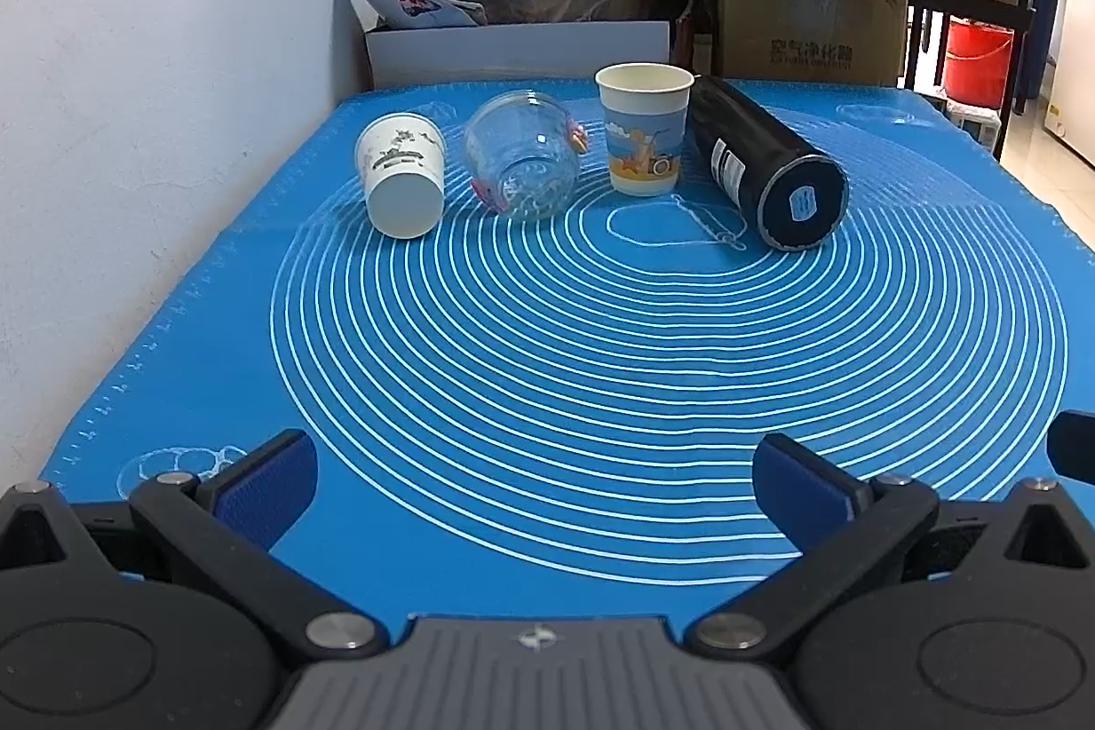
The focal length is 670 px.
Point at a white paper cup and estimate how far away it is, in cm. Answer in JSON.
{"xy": [401, 174], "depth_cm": 41.1}
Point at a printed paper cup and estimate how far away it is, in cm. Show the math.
Pixel: (644, 130)
Endpoints: (605, 130), (685, 130)
Apparent span = 685 - 605 = 80 px
True span ≈ 5.6 cm
Depth = focal length · true span / apparent span = 670 · 5.6 / 80 = 46.9 cm
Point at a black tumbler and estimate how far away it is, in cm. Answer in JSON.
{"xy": [768, 161], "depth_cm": 38.3}
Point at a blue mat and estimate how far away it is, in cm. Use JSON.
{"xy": [626, 365], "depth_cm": 32.6}
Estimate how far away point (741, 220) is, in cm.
43.8
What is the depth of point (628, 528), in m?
0.245
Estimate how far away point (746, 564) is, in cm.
22.5
